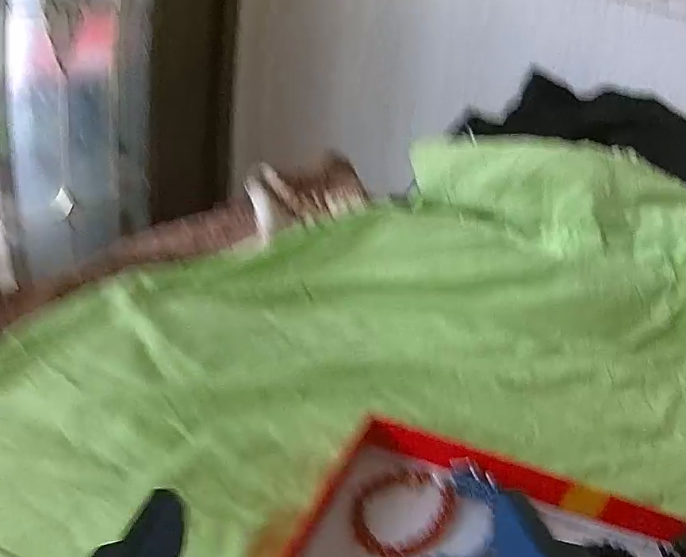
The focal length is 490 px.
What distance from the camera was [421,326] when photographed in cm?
42.7

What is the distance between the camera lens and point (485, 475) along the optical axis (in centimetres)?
24.0

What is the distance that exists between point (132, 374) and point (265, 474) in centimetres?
11.9

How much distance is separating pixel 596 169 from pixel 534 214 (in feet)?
0.36

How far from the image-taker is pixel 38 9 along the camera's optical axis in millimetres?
591

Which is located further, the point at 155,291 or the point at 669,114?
the point at 669,114

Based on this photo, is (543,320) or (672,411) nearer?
(672,411)

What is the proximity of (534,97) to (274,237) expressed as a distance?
1.543 feet

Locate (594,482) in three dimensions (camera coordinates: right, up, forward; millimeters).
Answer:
(170, -129, 274)

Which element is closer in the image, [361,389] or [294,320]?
[361,389]

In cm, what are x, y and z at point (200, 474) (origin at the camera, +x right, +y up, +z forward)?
(-7.5, -10.0, 23.1)

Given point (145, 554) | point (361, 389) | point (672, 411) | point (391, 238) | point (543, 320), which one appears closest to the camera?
point (145, 554)

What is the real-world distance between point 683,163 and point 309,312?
61.1 cm

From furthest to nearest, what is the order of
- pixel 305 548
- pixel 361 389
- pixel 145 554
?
pixel 361 389
pixel 305 548
pixel 145 554

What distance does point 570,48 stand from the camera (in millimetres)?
750

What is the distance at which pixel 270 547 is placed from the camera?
19.8 cm

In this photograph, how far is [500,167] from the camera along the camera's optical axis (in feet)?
2.00

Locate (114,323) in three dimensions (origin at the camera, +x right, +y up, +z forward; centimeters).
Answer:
(-17.4, -2.9, 34.3)

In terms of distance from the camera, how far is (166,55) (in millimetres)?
857

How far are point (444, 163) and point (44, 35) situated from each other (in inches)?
26.38

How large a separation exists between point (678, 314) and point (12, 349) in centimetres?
66.6

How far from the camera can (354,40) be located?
3.117ft

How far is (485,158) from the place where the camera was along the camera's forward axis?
2.053 ft
